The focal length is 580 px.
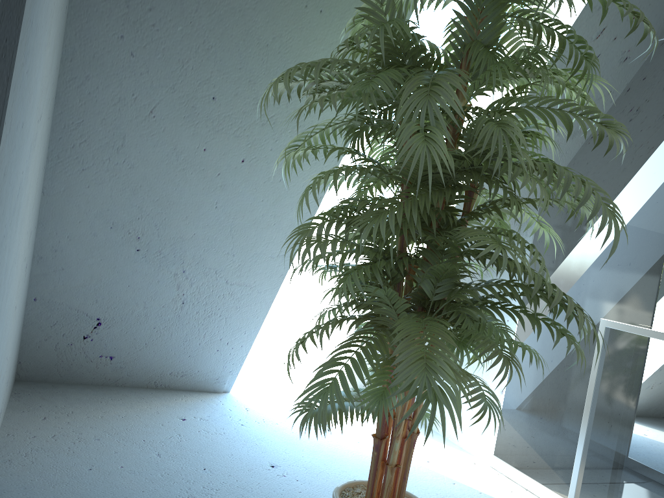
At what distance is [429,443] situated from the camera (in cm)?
311

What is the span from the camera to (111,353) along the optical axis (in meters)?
2.93

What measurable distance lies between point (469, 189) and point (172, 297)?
1.72 meters

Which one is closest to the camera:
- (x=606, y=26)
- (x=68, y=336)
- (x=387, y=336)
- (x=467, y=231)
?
(x=467, y=231)

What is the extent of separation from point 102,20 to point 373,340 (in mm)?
1369

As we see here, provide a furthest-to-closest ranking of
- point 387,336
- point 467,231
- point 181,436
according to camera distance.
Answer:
1. point 181,436
2. point 387,336
3. point 467,231

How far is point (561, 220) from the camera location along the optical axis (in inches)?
108

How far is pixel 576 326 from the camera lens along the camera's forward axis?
258 cm

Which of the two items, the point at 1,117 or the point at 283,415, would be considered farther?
the point at 283,415

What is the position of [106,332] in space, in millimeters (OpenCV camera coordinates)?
(-1110, 409, 2824)

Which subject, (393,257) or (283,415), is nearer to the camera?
(393,257)

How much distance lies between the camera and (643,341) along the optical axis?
2275 mm

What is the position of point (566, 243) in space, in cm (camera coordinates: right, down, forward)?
(110, -3, 270)

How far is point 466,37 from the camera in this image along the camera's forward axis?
157 cm

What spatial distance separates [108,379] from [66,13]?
6.32 feet

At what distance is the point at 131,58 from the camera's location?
1.99 meters

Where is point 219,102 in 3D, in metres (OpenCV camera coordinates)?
(-0.42, -0.55, 2.17)

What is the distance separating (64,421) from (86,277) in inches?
24.6

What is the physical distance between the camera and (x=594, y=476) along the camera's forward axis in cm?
237

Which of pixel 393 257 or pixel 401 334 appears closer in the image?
pixel 401 334

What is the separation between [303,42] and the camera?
82.4 inches

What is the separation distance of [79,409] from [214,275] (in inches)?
34.4

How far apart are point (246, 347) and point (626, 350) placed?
6.08 ft
